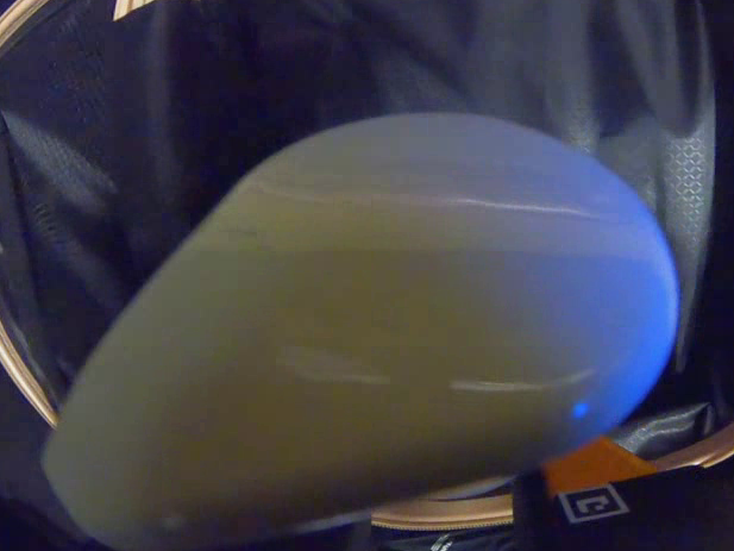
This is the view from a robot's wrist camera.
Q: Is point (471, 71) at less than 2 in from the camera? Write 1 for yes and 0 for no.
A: 0
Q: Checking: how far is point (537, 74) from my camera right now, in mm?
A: It's 107 mm away.
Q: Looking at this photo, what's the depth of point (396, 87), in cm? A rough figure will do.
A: Around 12 cm.
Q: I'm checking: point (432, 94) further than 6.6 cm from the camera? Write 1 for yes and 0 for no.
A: 1
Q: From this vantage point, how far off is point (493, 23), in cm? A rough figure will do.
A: The camera is 10 cm from point (493, 23).
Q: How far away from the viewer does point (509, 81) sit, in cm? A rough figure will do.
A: 11 cm.
